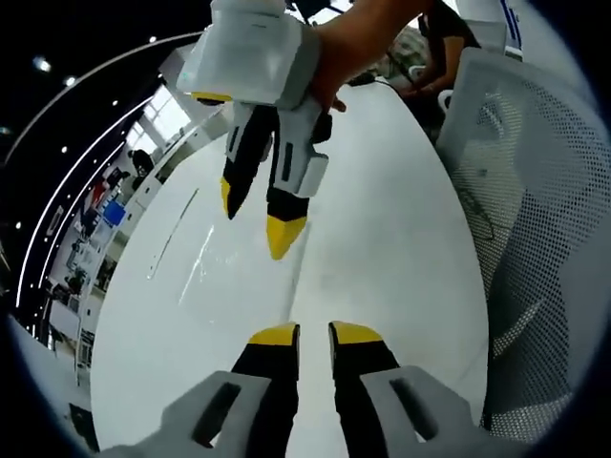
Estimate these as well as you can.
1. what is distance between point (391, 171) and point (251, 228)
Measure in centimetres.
Approx. 22 centimetres.
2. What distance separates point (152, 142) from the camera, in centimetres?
Approx. 411 centimetres.
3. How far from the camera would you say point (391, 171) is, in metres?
Approx. 0.25 metres.
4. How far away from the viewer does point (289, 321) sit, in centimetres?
Approx. 19 centimetres.
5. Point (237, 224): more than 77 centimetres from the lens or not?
No.
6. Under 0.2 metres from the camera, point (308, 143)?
Yes.
